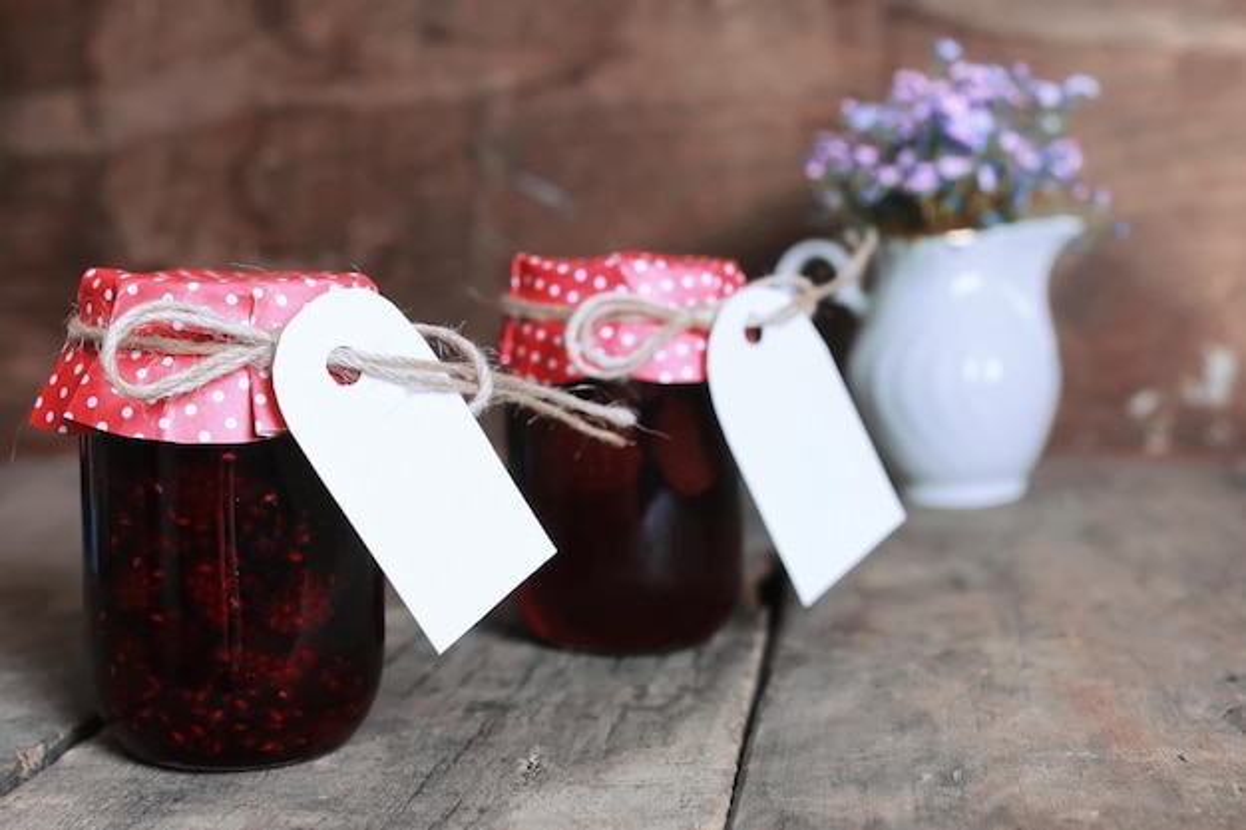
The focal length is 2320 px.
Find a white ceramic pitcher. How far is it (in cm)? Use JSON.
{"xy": [954, 357], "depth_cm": 84.4}
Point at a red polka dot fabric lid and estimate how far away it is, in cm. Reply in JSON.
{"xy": [194, 409], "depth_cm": 51.2}
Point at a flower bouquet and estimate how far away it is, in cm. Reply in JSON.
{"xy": [956, 152], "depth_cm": 83.8}
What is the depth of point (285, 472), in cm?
52.5
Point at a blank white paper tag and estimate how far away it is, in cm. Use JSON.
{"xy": [405, 466], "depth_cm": 52.7}
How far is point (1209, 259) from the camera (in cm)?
93.7
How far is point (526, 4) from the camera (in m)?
0.956
